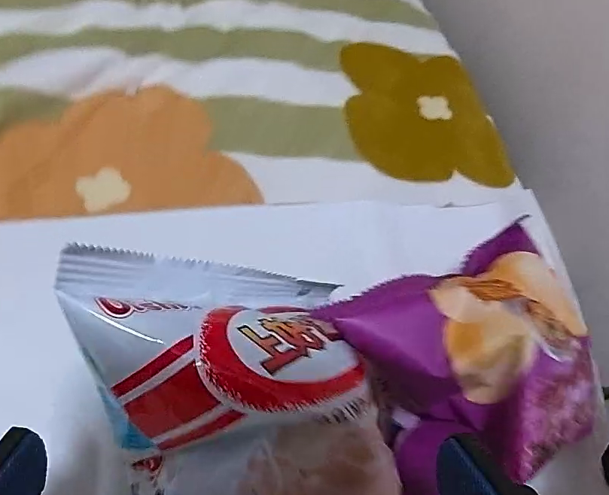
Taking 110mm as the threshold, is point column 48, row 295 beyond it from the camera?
yes
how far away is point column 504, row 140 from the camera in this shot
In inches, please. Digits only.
31.7
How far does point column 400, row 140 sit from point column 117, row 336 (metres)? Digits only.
0.494
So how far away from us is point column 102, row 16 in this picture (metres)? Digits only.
0.486
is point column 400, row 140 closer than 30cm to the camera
no
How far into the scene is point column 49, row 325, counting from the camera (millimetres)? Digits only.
156
